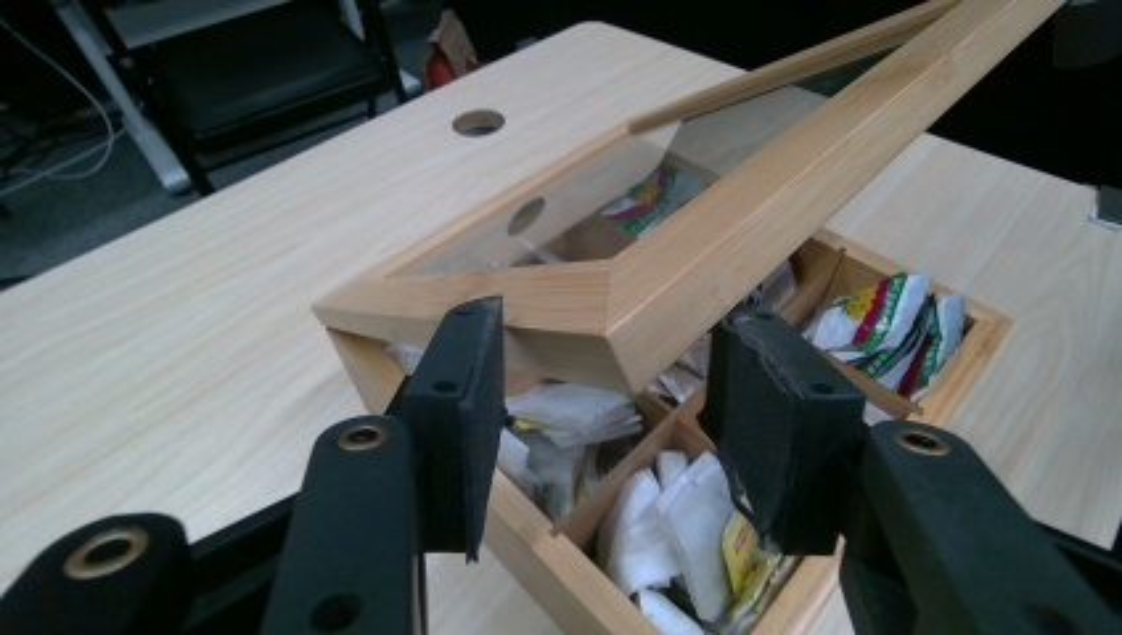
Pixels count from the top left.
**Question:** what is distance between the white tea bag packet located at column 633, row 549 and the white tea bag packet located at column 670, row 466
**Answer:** 37 millimeters

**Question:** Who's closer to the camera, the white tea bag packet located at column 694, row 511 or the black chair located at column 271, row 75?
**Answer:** The white tea bag packet

